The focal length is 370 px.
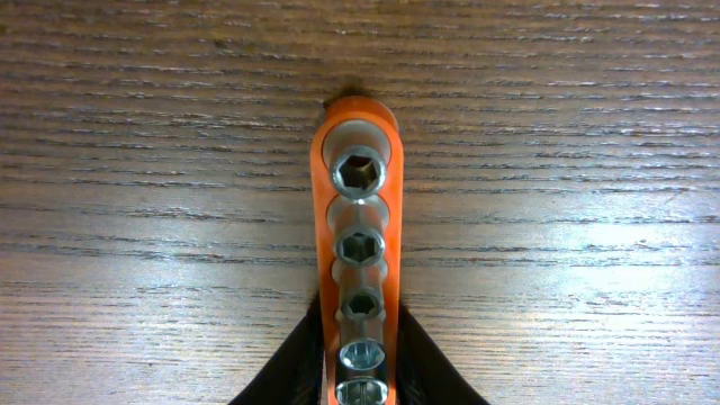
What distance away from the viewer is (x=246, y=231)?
82 mm

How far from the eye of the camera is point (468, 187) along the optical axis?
7.8cm

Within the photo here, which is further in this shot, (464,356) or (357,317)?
(464,356)

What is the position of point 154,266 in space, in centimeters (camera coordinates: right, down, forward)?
(-4.9, 1.5, 8.7)

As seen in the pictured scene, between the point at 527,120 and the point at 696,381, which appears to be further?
the point at 696,381

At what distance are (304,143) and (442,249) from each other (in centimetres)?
3.9

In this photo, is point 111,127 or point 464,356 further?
point 464,356

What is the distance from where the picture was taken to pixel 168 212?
8.0cm

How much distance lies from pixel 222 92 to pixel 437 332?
77 mm

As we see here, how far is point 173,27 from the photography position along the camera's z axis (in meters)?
0.06

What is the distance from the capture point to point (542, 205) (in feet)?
0.26

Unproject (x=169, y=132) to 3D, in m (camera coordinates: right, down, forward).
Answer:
(-0.038, -0.014, 0.072)

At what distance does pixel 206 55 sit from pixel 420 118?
0.04 m

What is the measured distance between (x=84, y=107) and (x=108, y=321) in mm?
58

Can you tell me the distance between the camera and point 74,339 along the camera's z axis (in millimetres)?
99

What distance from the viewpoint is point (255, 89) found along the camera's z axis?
0.07 m

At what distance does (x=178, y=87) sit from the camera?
68mm

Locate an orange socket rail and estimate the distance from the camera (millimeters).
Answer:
[360, 224], 68 millimeters
